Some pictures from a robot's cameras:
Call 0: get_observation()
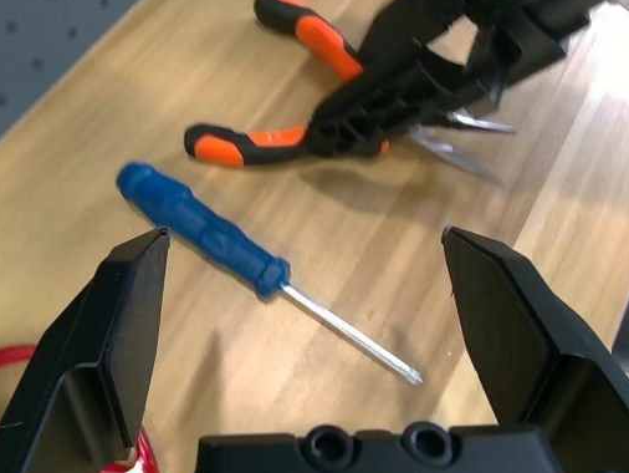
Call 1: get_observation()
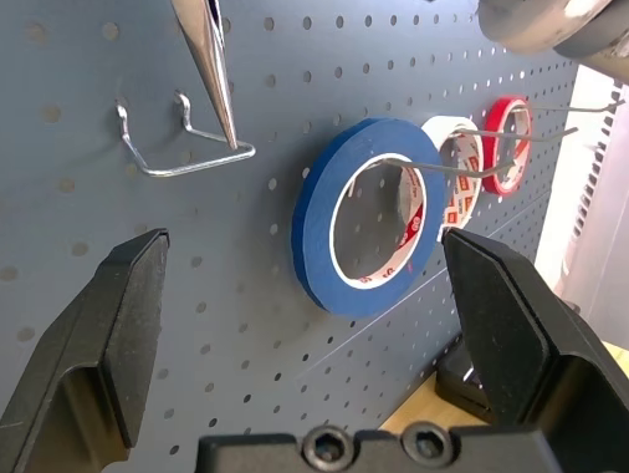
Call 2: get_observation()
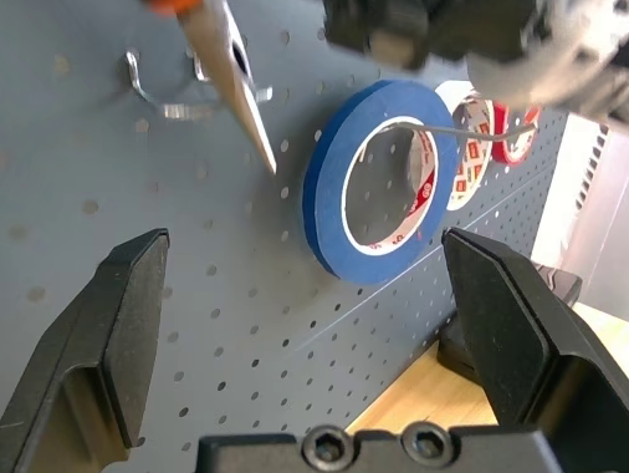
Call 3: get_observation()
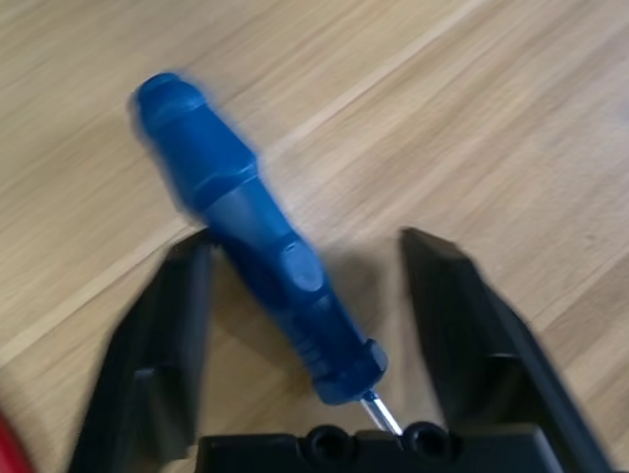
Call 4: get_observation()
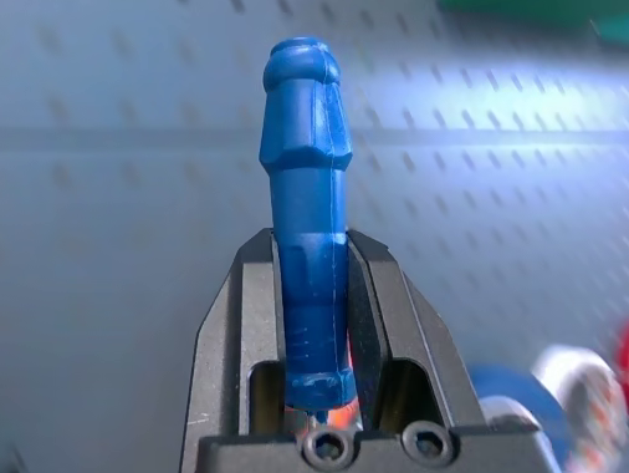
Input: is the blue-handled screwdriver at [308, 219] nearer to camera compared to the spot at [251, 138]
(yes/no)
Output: Yes
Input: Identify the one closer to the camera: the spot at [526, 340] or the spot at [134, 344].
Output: The spot at [134, 344]
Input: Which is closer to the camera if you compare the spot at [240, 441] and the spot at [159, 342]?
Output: The spot at [240, 441]
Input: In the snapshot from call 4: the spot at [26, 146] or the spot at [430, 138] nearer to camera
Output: The spot at [26, 146]
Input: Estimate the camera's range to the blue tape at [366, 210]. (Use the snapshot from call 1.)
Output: 33.8 cm
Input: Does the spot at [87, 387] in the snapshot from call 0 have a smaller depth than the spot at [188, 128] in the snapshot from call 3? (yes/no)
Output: Yes
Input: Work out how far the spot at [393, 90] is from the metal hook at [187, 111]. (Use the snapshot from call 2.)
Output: 12.8 cm
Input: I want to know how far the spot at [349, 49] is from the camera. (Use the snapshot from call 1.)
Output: 27.7 cm
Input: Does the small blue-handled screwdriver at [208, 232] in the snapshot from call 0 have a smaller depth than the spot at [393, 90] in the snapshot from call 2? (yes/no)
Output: Yes
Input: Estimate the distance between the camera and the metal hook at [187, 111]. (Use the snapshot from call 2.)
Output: 19.9 cm
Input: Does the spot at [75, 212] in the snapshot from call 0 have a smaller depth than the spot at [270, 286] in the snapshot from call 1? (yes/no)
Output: Yes
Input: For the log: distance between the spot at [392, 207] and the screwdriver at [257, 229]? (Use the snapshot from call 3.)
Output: 4.5 cm
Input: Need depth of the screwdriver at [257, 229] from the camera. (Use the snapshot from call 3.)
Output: 12.8 cm
